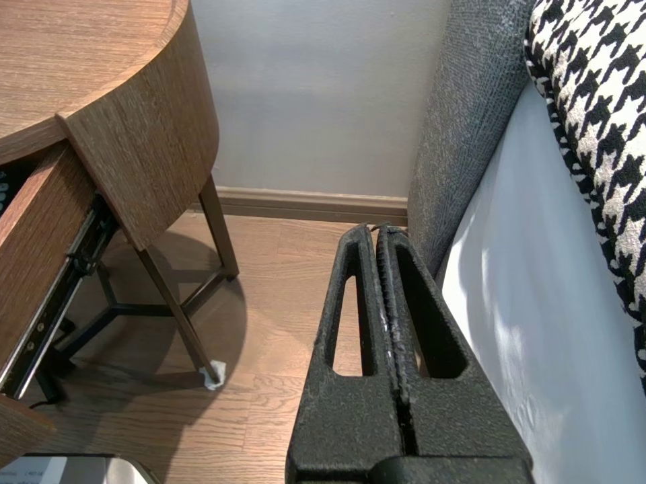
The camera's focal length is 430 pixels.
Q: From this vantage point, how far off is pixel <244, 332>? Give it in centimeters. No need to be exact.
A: roughly 94 cm
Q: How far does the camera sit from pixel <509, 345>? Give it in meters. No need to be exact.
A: roughly 0.29 m
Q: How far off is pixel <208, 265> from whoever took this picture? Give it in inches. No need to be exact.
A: roughly 42 in
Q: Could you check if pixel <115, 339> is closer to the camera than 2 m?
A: yes
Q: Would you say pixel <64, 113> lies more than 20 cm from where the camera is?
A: yes
